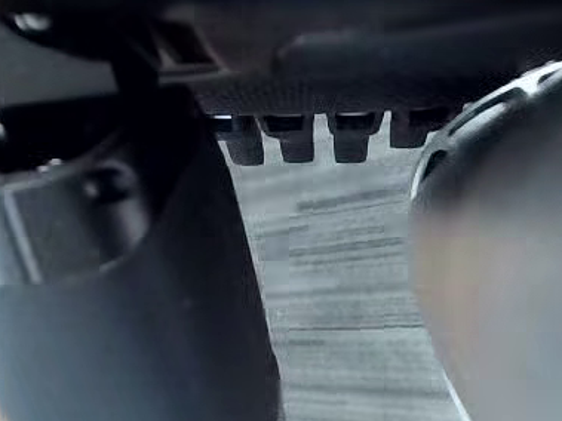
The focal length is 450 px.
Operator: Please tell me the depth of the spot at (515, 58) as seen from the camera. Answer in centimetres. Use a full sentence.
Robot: The picture puts the spot at (515, 58) at a depth of 6.0 cm.
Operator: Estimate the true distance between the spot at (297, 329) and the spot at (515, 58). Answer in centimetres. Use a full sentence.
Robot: The straight-line distance between the spot at (297, 329) and the spot at (515, 58) is 69.7 cm.
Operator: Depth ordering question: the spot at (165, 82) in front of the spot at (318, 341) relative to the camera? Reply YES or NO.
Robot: YES
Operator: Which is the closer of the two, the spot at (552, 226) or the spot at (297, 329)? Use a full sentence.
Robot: In the depth comparison of the spot at (552, 226) and the spot at (297, 329), the closer one is the spot at (552, 226).
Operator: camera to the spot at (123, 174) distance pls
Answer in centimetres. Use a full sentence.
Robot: The distance between the camera and the spot at (123, 174) comes out to 5.0 cm.
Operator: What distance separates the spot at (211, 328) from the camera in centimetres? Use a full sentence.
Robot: The camera is separated from the spot at (211, 328) by 6.3 cm.
